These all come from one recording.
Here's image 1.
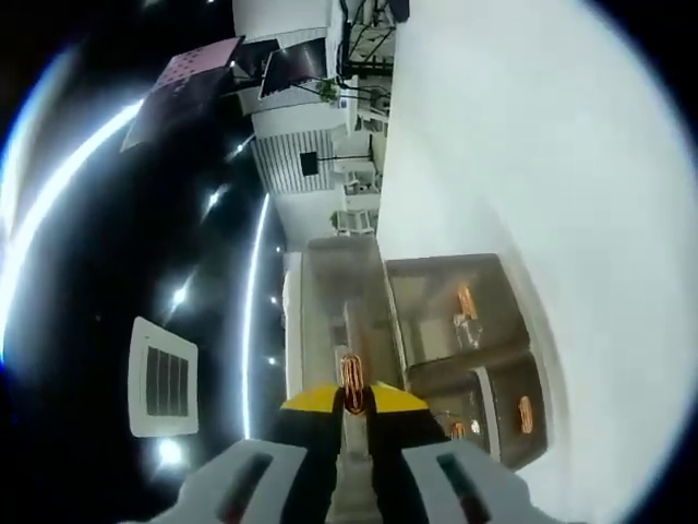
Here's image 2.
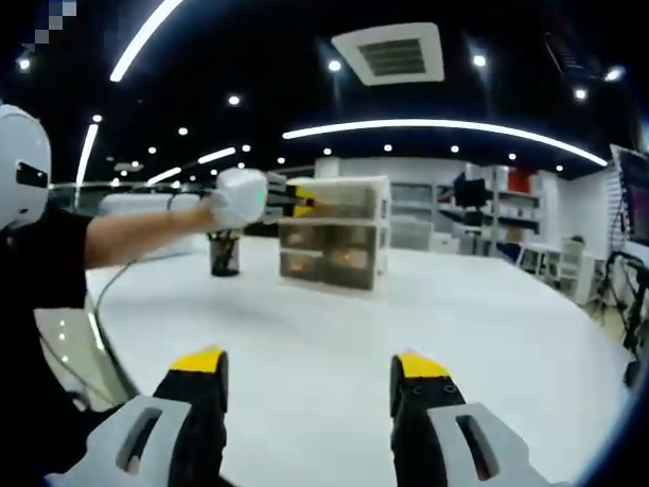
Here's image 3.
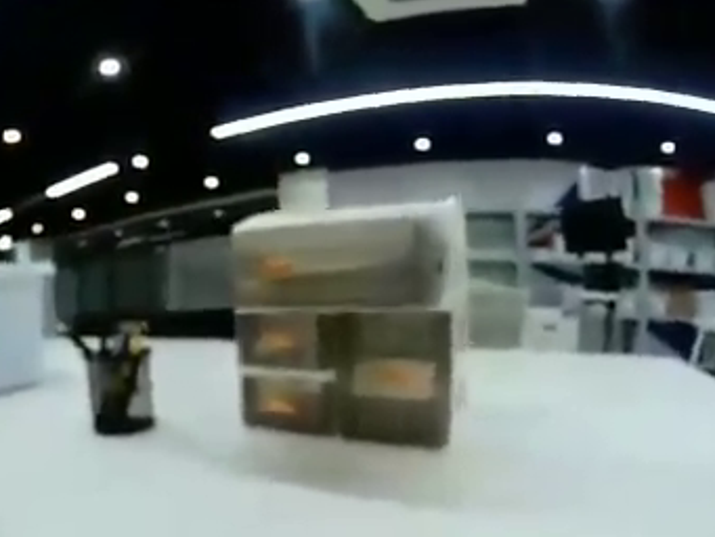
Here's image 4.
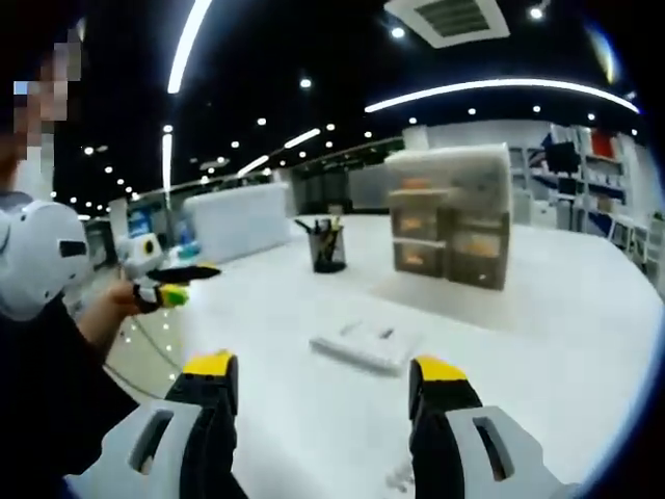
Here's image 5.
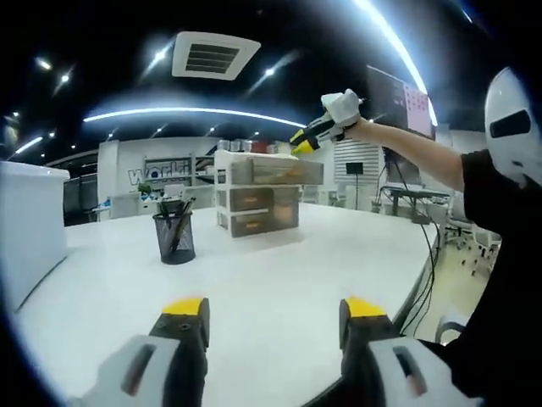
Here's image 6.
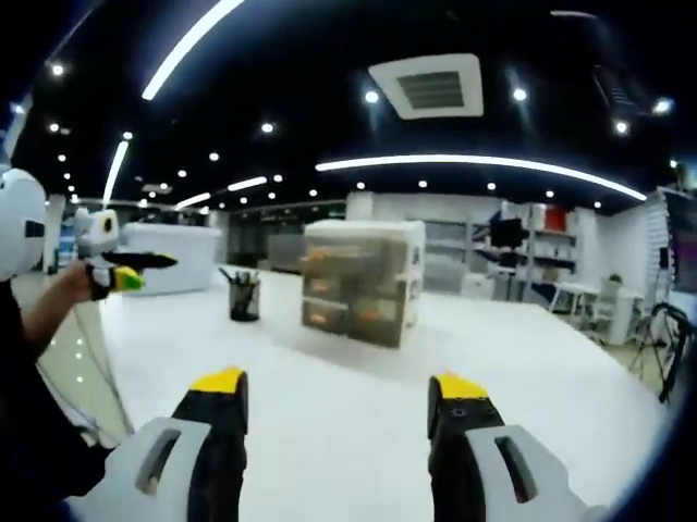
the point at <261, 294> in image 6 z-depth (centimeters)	86.0
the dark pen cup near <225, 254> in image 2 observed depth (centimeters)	52.8
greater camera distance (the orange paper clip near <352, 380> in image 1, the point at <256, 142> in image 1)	point at <256, 142> in image 1
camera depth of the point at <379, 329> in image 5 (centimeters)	6.6
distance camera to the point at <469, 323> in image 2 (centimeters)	29.5
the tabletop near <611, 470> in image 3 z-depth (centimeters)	33.4
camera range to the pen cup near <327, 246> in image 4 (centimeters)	48.4
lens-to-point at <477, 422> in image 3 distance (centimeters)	50.0
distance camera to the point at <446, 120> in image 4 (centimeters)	387.0
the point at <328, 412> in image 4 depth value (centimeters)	15.9
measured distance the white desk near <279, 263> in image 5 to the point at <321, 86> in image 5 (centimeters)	361.2
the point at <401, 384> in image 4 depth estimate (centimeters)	17.7
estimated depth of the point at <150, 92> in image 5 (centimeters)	211.0
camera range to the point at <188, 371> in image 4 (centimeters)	7.4
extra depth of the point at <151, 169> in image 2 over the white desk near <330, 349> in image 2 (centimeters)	460.6
